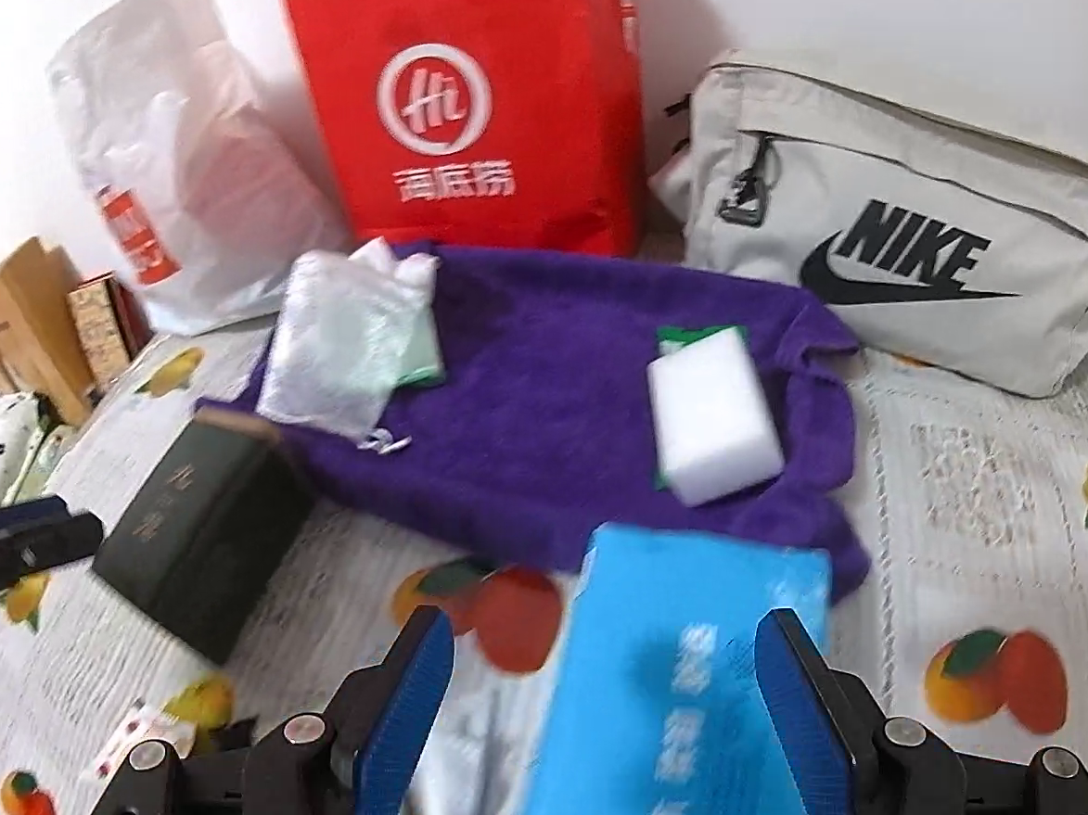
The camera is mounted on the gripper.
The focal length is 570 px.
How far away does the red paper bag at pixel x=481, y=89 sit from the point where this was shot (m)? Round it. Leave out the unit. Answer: 0.30
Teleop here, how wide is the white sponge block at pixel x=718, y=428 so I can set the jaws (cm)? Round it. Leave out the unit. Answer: 5
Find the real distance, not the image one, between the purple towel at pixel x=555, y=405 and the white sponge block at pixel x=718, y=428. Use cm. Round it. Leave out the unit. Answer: 11
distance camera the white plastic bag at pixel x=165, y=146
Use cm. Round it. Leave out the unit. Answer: 28
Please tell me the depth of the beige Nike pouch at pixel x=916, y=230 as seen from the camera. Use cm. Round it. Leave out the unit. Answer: 28
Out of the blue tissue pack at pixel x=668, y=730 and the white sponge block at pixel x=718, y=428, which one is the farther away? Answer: white sponge block
